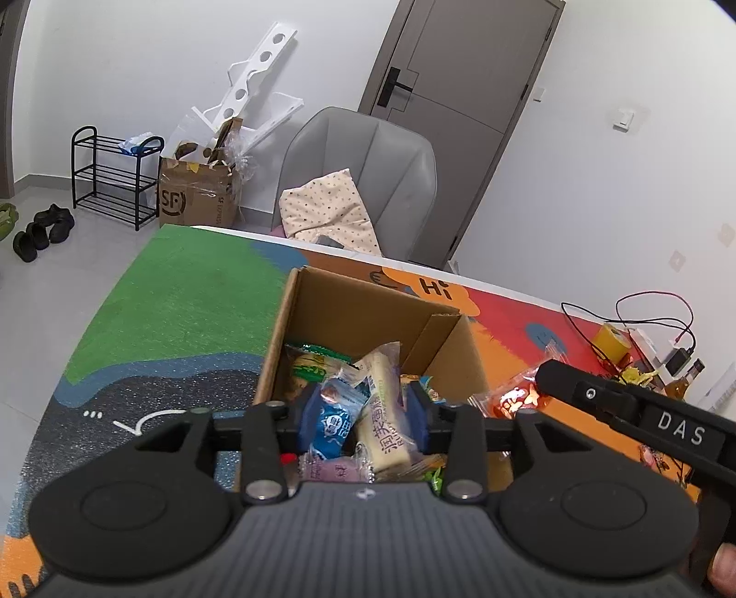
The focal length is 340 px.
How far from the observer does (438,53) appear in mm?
1435

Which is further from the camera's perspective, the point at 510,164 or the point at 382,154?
the point at 510,164

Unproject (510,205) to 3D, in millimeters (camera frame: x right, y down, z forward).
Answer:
(787, -553, 1672)

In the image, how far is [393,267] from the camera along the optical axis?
550 millimetres

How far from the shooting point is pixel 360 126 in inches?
38.47

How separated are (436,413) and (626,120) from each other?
1.48m

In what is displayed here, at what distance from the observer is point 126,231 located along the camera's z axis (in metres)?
1.53

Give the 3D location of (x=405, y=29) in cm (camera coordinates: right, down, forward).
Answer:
(21.4, -145.6, 134.3)

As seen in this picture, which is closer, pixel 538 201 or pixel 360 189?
pixel 360 189

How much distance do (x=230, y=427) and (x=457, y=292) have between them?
510mm

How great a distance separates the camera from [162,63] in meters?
1.28

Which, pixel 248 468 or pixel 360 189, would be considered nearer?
pixel 248 468

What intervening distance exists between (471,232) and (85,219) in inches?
94.50

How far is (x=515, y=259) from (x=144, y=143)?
195.4cm

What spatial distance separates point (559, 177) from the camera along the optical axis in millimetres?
1308

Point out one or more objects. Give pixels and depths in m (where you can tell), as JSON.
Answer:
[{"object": "yellow tape roll", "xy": [610, 341], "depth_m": 0.546}, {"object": "blue packet", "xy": [333, 426], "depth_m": 0.219}, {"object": "purple snack packet", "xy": [330, 470]}, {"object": "open cardboard box", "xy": [358, 318], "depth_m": 0.303}, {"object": "cream bar", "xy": [384, 428], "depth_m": 0.232}, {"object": "grey chair", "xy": [363, 175], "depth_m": 1.033}]

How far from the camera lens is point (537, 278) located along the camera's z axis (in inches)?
54.15

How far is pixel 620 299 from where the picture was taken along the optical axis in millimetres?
922
